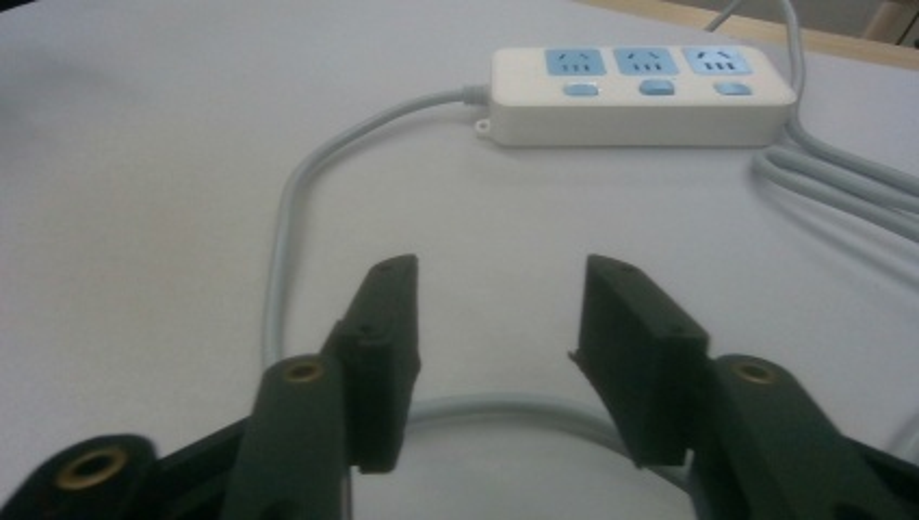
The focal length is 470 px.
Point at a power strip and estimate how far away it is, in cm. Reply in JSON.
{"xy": [579, 96], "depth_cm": 26.0}
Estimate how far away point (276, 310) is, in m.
0.202
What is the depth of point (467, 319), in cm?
20.0
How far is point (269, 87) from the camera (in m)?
0.338
